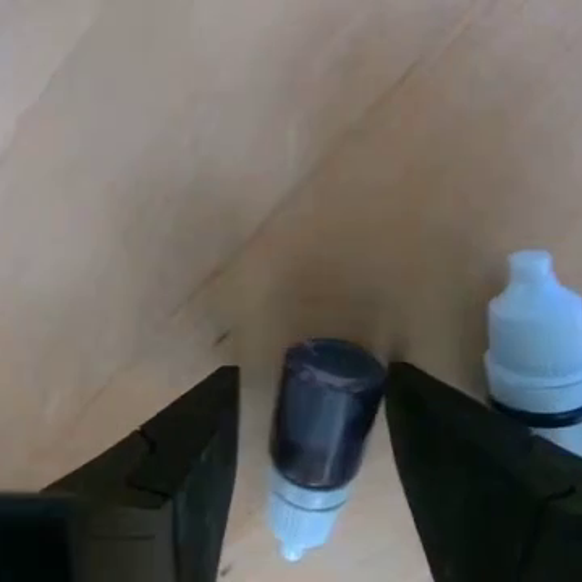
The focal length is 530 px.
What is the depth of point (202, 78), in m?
0.09
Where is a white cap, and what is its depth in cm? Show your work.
Position in the image: (542, 354)
Endpoints: (542, 251), (542, 413)
Apparent size = 413 - 251 = 162 px
True size ≈ 2.8 cm
Distance = focal length × true size / apparent size = 530 × 2.8 / 162 = 9.2 cm
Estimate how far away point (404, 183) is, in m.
0.10
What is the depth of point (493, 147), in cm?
9.1
